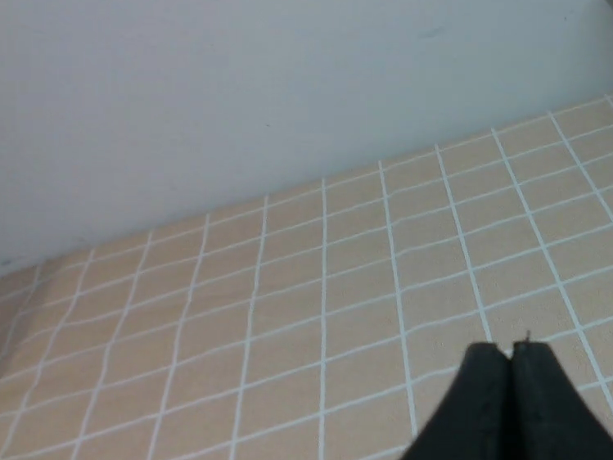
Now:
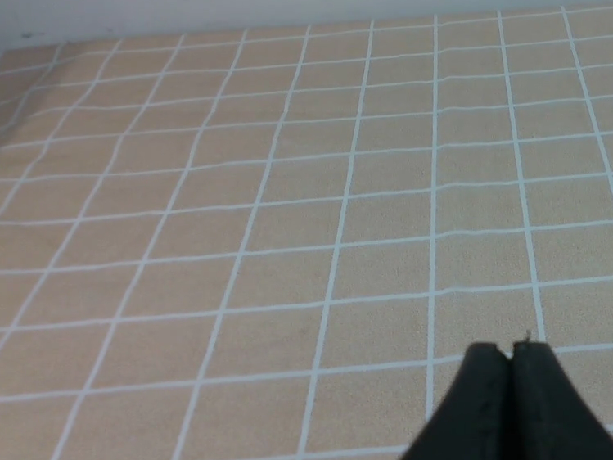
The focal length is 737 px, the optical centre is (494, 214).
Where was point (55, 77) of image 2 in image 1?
[38, 298]
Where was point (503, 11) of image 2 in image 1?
[440, 143]
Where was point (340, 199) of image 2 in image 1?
[318, 364]
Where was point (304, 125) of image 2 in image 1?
[275, 297]
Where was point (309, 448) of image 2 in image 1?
out of view
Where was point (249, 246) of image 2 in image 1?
[240, 432]
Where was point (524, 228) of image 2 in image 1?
hidden
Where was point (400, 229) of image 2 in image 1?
[378, 383]
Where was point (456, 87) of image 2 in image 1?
[408, 227]
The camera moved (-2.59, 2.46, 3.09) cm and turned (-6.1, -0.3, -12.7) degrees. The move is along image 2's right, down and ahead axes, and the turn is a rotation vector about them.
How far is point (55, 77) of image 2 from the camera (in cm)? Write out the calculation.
Match in image 1: (38, 298)
Lens distortion: small
Without the rotation = (38, 298) rotated by (6.1, 0.3, 12.7) degrees = (44, 118)
Parallax in y = 118 - 77 = 41 px
Pixels from centre = 118 - 214 = -96 px
Depth = (focal length * move down - pixels from centre * move ahead) / parallax = (737 * 2.46 - (-96) * 3.09) / 41 = (1813.02 - (-296.64)) / 41 = 2109.66 / 41 = 51.5 cm
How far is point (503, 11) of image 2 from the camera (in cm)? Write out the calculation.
Match in image 1: (440, 143)
Lens distortion: small
Without the rotation = (440, 143) rotated by (6.1, 0.3, 12.7) degrees = (469, 53)
Parallax in y = 53 - 11 = 42 px
Pixels from centre = 53 - 214 = -161 px
Depth = (focal length * move down - pixels from centre * move ahead) / parallax = (737 * 2.46 - (-161) * 3.09) / 42 = (1813.02 - (-497.49)) / 42 = 2310.51 / 42 = 55.0 cm
